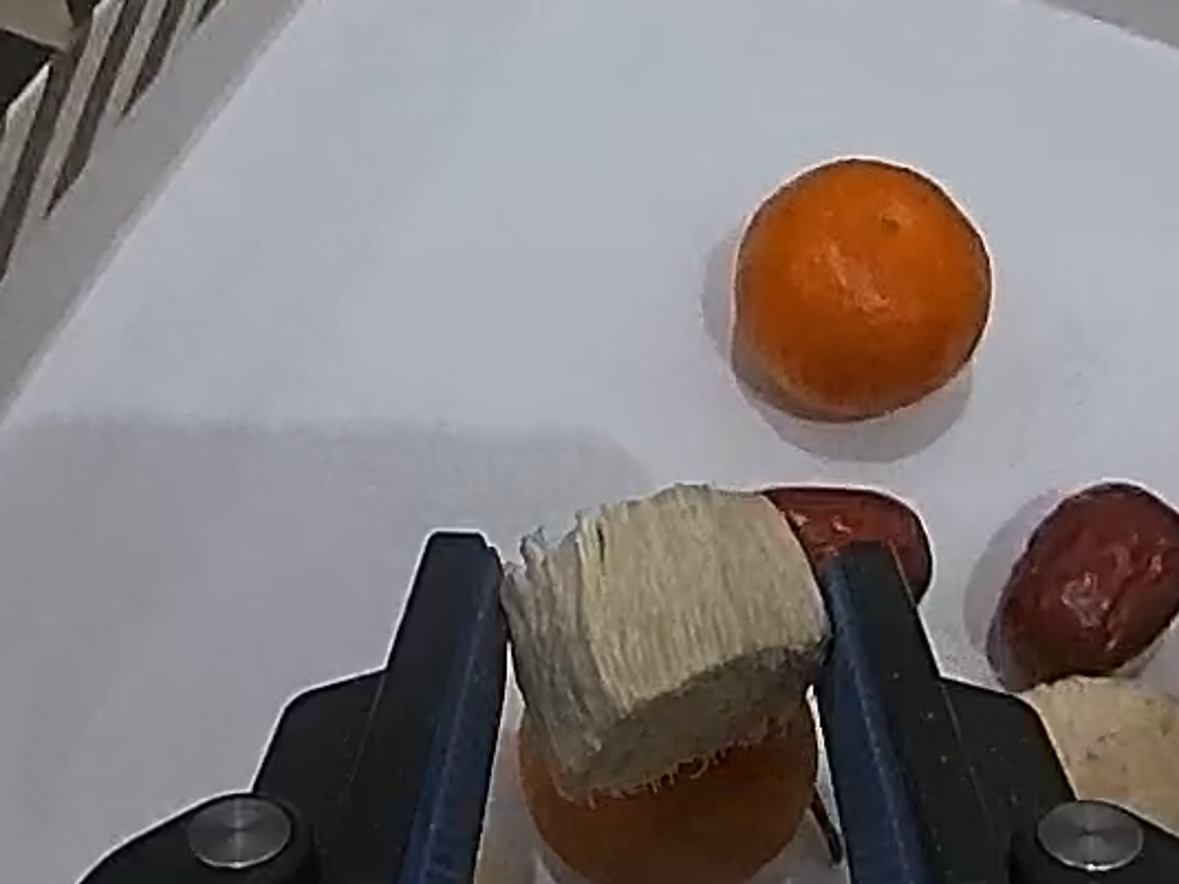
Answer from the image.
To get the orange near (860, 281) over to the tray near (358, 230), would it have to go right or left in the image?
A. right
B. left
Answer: B.
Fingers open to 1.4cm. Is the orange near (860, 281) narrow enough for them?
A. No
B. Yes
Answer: A.
